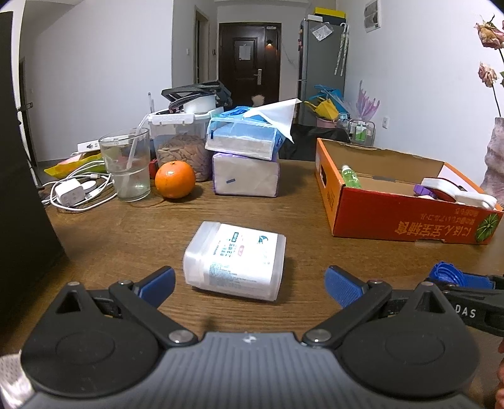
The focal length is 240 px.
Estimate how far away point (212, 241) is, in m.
0.21
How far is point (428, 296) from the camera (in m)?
0.07
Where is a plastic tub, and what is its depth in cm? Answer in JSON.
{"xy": [179, 135], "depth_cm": 37.0}
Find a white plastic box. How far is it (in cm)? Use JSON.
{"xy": [226, 259], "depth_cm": 19.0}
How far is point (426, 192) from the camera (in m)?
0.35
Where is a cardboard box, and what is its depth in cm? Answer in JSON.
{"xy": [382, 210], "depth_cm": 25.3}
